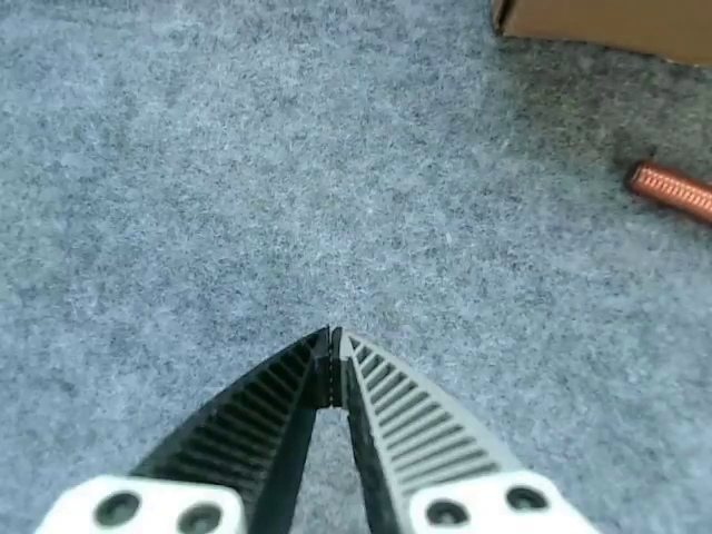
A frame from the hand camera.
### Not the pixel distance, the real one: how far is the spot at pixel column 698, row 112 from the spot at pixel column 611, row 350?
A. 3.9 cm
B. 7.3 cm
B. 7.3 cm

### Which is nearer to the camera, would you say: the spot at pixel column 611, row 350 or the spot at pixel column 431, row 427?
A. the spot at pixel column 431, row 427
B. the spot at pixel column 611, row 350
A. the spot at pixel column 431, row 427

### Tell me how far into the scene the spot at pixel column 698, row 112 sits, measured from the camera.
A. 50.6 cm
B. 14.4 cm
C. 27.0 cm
B. 14.4 cm

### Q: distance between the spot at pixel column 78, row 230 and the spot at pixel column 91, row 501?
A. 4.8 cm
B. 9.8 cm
B. 9.8 cm

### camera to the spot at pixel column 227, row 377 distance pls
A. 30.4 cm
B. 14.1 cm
B. 14.1 cm

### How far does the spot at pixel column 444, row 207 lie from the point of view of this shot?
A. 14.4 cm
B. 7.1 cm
A. 14.4 cm

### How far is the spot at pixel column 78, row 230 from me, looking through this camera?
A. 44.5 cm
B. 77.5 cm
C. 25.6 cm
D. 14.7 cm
D. 14.7 cm

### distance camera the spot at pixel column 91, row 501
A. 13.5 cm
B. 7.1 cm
B. 7.1 cm

